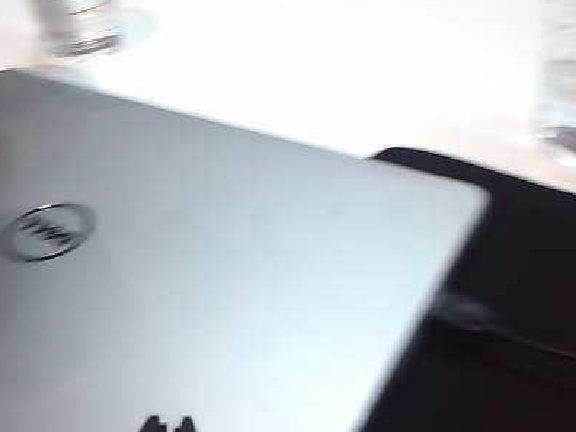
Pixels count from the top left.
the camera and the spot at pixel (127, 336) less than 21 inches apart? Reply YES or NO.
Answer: YES
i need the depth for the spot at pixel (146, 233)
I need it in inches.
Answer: 11.3 inches
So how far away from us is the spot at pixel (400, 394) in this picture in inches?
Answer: 9.3 inches
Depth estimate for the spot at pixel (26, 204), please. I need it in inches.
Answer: 12.2 inches
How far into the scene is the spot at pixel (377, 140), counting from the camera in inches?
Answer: 15.0 inches
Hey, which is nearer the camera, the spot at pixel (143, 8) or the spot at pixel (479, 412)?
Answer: The spot at pixel (479, 412)
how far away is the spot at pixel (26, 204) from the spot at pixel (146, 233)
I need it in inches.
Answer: 2.7 inches
